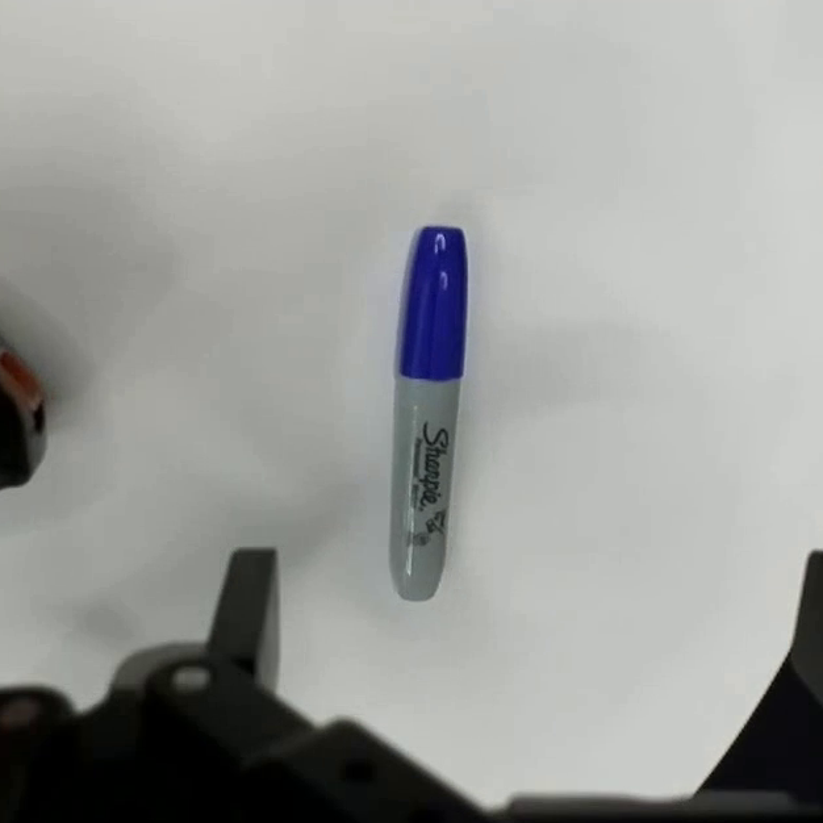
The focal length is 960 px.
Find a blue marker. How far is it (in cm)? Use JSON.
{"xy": [435, 297], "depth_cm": 31.2}
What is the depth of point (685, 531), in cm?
38.3
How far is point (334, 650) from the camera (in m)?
0.37
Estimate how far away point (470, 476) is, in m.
0.36
